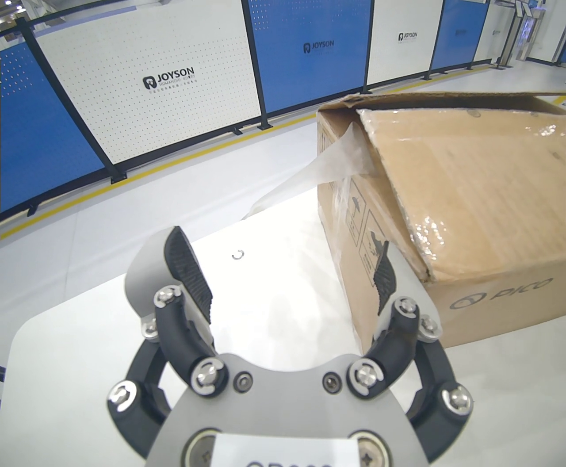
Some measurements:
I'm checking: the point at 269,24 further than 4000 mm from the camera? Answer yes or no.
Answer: No
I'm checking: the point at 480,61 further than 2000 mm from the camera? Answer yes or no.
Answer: Yes
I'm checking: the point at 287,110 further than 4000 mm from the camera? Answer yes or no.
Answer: No
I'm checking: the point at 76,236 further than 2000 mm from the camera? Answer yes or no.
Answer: No
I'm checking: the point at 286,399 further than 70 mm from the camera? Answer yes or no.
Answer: No
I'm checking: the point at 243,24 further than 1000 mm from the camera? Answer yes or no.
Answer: Yes
